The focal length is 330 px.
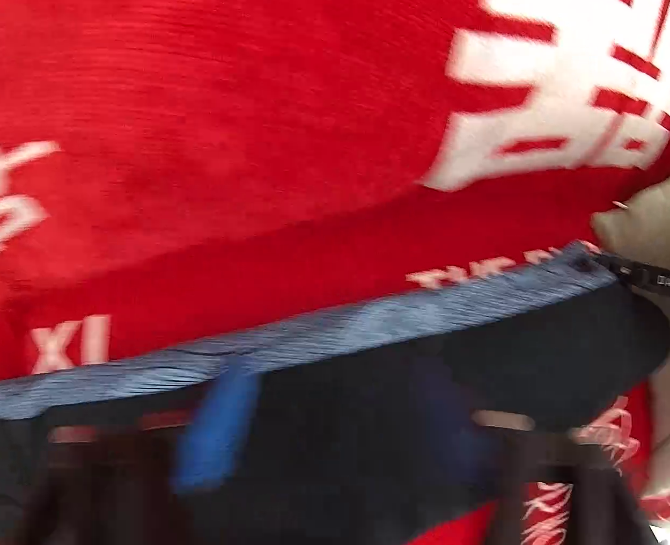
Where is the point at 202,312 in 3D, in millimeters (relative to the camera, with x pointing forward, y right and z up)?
(233, -99, -30)

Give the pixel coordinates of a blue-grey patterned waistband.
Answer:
(278, 336)

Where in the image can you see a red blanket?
(225, 89)

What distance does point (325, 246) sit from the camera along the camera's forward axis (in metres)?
0.248

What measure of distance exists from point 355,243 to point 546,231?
0.660ft

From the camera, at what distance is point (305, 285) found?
0.800 ft

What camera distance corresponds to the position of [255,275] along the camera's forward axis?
242 mm

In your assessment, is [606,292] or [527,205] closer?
[606,292]

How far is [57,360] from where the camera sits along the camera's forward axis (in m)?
0.213

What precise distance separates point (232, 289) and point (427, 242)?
15.7 centimetres

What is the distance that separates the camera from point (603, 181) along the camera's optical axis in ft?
0.856

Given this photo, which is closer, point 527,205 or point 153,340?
point 153,340

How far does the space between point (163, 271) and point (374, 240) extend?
0.163 m

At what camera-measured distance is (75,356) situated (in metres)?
0.214

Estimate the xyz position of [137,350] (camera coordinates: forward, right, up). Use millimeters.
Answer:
(222, -154, -61)

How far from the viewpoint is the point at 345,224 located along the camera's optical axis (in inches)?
9.72

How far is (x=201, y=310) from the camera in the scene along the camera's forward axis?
0.234 meters

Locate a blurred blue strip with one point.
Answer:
(219, 433)

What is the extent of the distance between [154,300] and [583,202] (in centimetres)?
43.4
